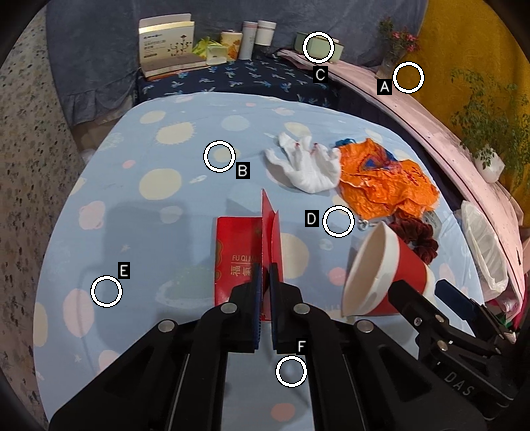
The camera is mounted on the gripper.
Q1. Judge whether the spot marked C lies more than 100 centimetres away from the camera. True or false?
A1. False.

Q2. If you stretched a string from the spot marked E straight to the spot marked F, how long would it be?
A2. Around 17.3 centimetres.

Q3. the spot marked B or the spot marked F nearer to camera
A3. The spot marked F.

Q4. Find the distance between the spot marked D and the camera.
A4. Around 22.0 centimetres.

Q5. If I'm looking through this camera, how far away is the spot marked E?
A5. Around 13.3 centimetres.

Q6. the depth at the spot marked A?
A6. Around 79.3 centimetres.

